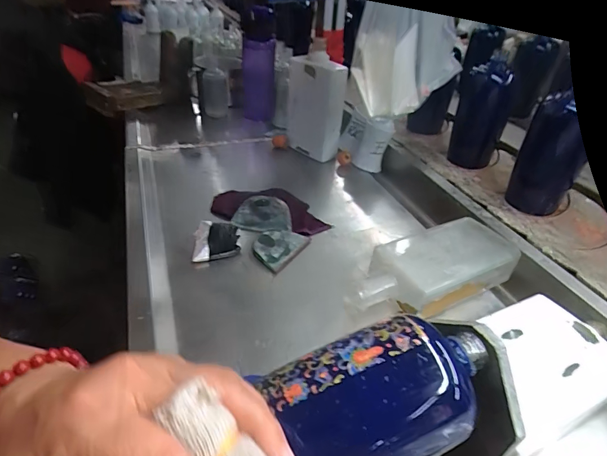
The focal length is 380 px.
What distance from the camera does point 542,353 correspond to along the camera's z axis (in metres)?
0.349

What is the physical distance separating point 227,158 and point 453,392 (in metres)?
0.653

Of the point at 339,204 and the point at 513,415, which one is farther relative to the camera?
the point at 339,204

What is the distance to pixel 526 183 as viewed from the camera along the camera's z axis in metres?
0.566

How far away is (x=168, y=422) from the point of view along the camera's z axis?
14.7cm

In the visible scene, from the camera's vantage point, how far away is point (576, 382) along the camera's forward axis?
331mm

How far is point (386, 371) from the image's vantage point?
0.214 m

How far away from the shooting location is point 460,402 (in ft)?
0.751

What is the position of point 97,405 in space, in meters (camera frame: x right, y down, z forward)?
(-0.079, 0.068, 0.145)

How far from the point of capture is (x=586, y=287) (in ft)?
1.467

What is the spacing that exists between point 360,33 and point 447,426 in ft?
1.597

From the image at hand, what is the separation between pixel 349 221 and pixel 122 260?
1308 millimetres

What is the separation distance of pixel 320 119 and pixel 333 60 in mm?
132

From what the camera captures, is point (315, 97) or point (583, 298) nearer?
point (583, 298)

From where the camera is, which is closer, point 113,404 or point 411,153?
point 113,404

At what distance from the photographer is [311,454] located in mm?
207

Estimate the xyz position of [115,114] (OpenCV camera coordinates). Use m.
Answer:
(-0.433, -0.261, 0.870)

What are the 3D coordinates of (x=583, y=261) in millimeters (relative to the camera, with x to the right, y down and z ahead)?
(368, 43, 498)

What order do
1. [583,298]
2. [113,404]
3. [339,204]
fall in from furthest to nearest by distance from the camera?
1. [339,204]
2. [583,298]
3. [113,404]

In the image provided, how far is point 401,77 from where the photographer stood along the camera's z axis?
0.526m

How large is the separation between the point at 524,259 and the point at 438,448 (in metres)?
0.334

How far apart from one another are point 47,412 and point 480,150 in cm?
71.7

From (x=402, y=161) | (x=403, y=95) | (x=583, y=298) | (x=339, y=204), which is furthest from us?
(x=402, y=161)
